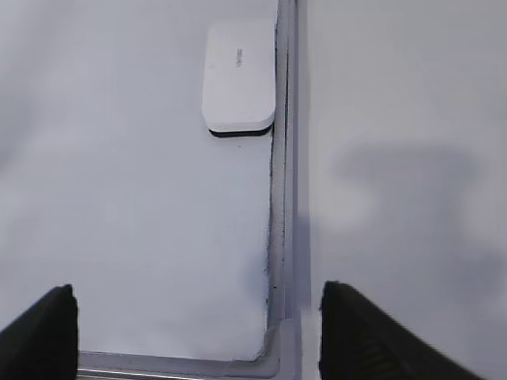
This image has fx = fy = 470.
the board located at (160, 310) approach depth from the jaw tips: 17.9 cm
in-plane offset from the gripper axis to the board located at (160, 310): left 2.3 cm; down 12.7 cm
